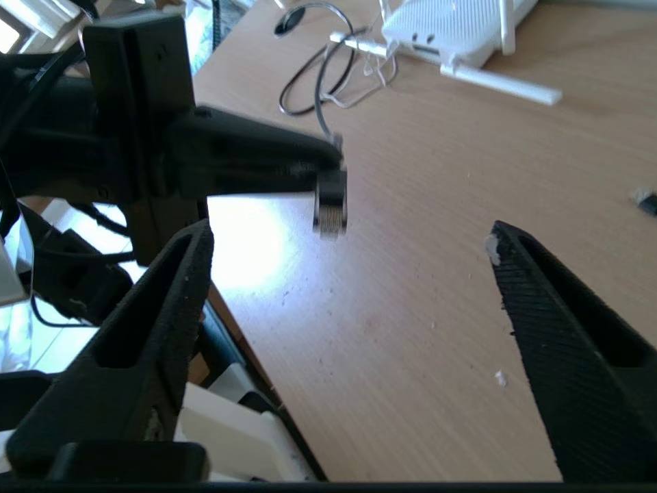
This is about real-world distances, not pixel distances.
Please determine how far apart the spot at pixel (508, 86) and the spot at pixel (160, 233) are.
40.8 cm.
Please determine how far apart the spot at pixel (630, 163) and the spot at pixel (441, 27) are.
30.4 cm.
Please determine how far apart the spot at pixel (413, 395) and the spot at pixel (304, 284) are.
21.2 cm.
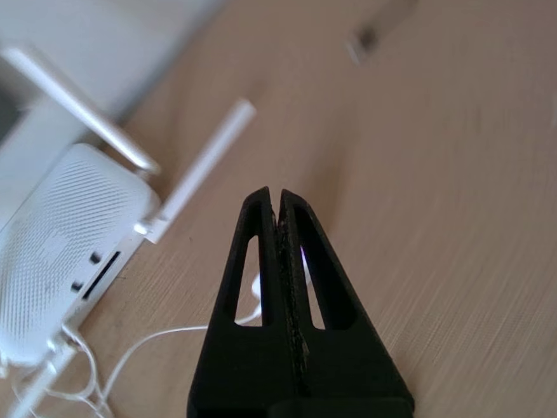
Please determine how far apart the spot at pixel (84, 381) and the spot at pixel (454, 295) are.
32.2 cm.
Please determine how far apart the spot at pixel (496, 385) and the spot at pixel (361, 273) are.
12.1 cm.
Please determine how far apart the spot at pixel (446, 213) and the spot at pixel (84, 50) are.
35.0 cm.
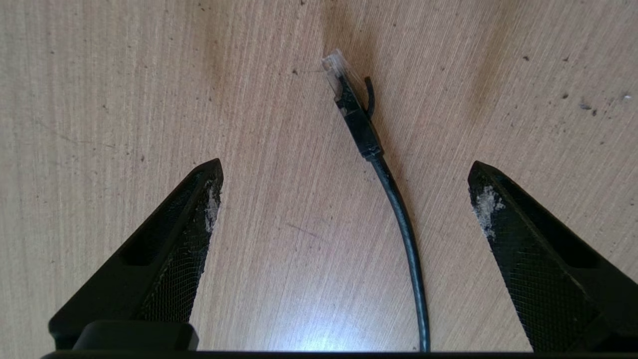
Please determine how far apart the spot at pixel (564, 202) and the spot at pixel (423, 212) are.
6.3 cm.
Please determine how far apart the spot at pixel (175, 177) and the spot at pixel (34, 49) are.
6.5 cm.
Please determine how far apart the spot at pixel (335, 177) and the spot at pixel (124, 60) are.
9.0 cm.
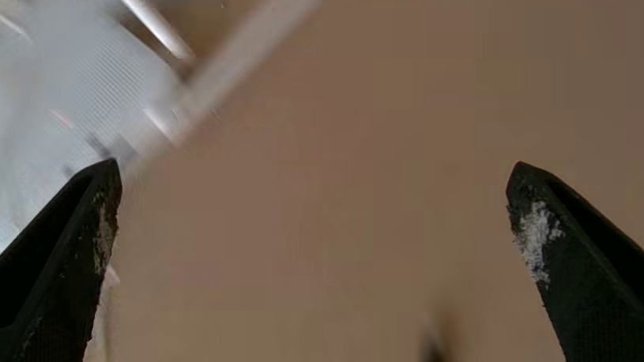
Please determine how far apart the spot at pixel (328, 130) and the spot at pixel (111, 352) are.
22.1 cm.
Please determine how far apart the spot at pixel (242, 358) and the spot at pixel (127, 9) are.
30.1 cm.
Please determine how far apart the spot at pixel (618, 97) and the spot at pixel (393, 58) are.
14.3 cm.
